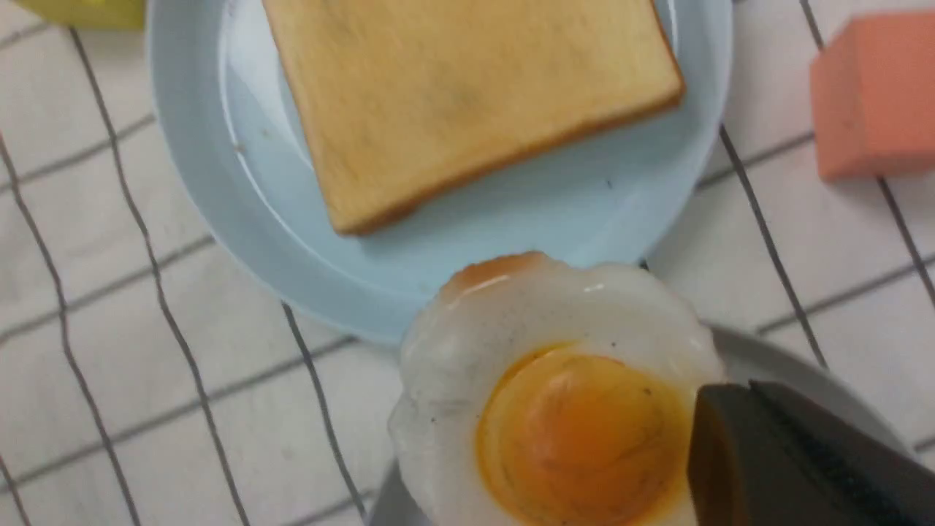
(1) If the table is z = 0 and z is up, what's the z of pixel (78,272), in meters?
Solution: 0.000
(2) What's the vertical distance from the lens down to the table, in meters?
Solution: 0.225
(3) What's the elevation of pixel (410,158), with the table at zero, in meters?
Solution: 0.020
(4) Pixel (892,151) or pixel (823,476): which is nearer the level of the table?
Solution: pixel (892,151)
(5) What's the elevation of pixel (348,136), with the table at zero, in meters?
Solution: 0.019
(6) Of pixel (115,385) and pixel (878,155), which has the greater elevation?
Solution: pixel (878,155)
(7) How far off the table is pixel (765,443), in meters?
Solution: 0.135
